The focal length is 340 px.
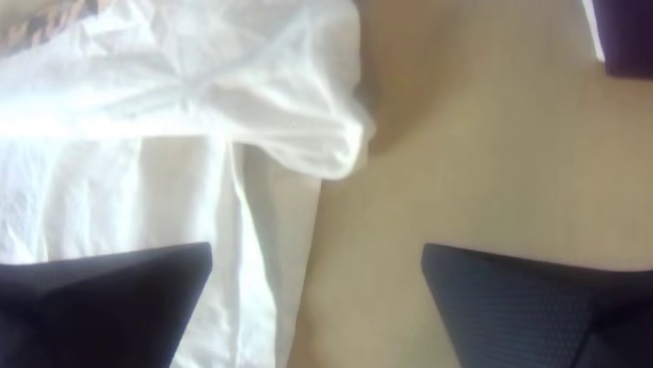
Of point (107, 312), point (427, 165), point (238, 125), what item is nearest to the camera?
point (107, 312)

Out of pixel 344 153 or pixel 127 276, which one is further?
pixel 344 153

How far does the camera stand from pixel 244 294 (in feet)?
0.677

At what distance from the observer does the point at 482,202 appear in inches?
7.35

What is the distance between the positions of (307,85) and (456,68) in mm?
93

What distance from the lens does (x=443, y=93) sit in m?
0.186

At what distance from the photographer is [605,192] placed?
17.1 cm

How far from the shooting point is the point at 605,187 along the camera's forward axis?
17.1 cm

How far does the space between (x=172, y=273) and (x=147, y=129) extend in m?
0.153

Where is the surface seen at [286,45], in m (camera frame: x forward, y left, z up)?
(0.157, 0.019, 0.068)

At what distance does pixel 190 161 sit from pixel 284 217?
0.070 metres

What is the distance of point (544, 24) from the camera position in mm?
170

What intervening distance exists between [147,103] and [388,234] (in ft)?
0.531

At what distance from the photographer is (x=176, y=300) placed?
0.277ft

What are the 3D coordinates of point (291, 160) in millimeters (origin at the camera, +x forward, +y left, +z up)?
(195, 20, 14)

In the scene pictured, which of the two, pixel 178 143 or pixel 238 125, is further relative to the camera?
pixel 178 143

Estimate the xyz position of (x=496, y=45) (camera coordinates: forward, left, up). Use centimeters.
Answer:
(17.7, -10.4, 8.3)

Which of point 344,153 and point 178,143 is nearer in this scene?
point 344,153

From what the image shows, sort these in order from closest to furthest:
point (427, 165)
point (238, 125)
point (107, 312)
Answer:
point (107, 312)
point (238, 125)
point (427, 165)

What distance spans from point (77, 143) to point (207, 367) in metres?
0.203

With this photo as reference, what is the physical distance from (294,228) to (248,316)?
0.067 m

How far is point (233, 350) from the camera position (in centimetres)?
20.9

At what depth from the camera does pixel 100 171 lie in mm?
223
